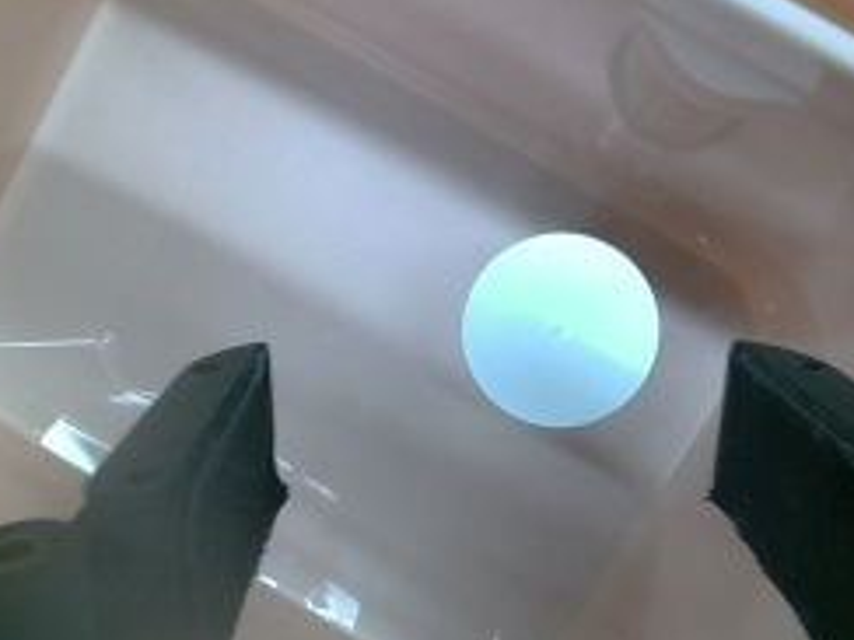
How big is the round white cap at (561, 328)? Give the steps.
Actual size: about 4.0 cm
Opposite edges: (561, 232), (561, 428)
Apparent size = 428 - 232 = 196 px
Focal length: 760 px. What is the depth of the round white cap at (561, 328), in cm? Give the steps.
Distance from the camera = focal length * actual size / apparent size = 760 * 4.0 / 196 = 15.5 cm
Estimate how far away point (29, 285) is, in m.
0.221
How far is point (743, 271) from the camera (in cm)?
20.2
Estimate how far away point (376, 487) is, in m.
0.218
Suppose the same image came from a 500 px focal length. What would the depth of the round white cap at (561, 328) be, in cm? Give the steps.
Distance from the camera = focal length * actual size / apparent size = 500 * 4.0 / 196 = 10.2 cm
